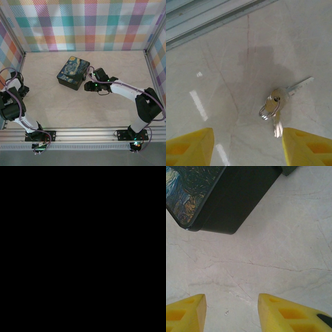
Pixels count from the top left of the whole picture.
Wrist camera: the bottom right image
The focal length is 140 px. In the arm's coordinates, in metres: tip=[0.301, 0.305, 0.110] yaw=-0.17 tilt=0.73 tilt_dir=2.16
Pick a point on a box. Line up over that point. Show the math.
Box: at (235, 197)
Spot straight below the gripper: (271, 278)
Offset right in the picture ~ -0.019 m
Offset up in the picture ~ 0.091 m
Picture right, in the arm's axes = (cos(yaw), sin(yaw)) = (cos(-0.17), sin(-0.17)) = (0.986, -0.169)
Picture up, in the arm's axes = (-sin(yaw), cos(yaw)) = (0.169, 0.986)
Move = offset right * picture right + offset up * picture up = -0.019 * (0.986, -0.169) + 0.091 * (0.169, 0.986) = (-0.003, 0.093) m
New position = tip + move = (0.301, 0.305) + (-0.003, 0.093) = (0.298, 0.398) m
Distance to move = sqrt((-0.003)**2 + 0.093**2) = 0.093 m
Lined up already (within 0.02 m)? 0.093 >= 0.02, so no
